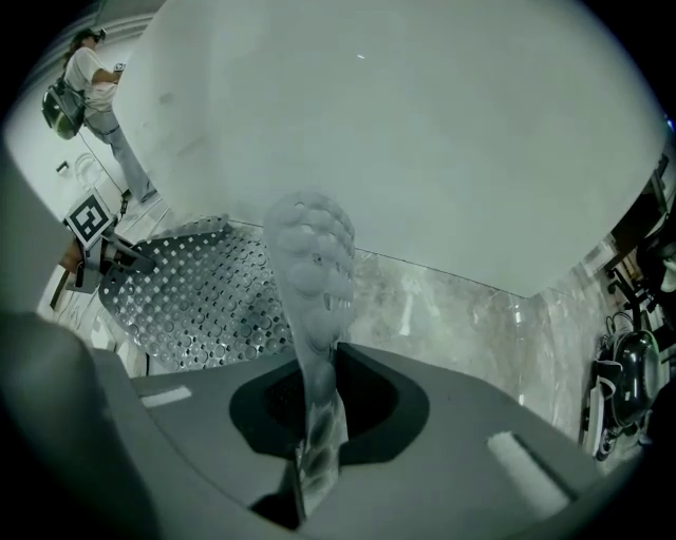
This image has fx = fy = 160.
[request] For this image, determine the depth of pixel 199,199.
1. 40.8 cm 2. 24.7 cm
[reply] 1.
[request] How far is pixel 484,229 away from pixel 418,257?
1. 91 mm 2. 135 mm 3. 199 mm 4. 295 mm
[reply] 2.
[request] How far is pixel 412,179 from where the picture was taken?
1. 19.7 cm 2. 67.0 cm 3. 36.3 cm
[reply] 1.
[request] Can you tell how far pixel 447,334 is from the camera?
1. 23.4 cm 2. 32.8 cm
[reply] 1.
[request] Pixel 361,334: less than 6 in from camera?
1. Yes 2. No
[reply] 2.
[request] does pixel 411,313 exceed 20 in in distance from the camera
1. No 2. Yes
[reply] 1.
